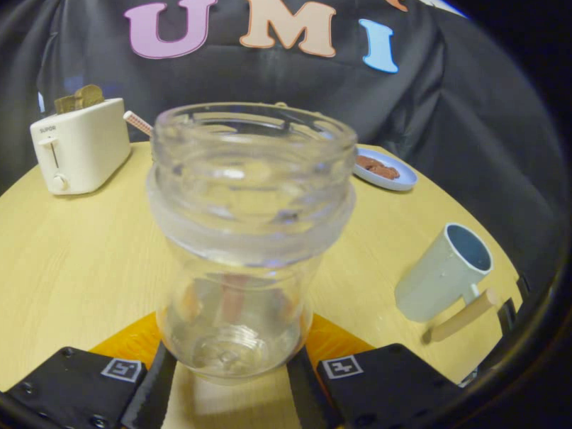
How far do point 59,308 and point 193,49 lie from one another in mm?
787

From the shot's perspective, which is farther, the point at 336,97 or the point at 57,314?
the point at 336,97

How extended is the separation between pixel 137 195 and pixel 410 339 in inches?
16.90

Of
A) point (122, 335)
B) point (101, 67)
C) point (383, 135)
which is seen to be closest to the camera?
point (122, 335)

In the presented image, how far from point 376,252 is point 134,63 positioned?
830 millimetres

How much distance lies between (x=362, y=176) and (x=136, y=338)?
0.500m

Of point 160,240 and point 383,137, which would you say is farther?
point 383,137

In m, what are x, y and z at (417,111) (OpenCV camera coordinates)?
(0.655, -0.539, 0.866)

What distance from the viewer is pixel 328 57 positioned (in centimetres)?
63.4

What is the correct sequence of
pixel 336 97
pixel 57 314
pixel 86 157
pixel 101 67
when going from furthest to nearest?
1. pixel 336 97
2. pixel 101 67
3. pixel 86 157
4. pixel 57 314

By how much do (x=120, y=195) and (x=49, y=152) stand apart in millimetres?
156

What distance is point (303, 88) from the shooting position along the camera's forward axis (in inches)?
27.20

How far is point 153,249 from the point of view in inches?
9.14

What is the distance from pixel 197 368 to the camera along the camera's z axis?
8.2 centimetres

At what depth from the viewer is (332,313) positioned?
20.8 centimetres

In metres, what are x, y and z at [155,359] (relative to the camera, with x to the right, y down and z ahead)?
(-0.053, 0.074, 0.071)

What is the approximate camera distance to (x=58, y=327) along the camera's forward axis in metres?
0.109

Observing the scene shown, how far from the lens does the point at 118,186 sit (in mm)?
321

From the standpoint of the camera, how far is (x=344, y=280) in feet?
0.818

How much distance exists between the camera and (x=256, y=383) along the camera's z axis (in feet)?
0.439

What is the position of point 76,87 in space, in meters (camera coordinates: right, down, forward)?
(-0.633, -0.492, 0.396)

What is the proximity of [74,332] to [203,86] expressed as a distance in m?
0.756

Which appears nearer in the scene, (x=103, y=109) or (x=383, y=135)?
(x=103, y=109)
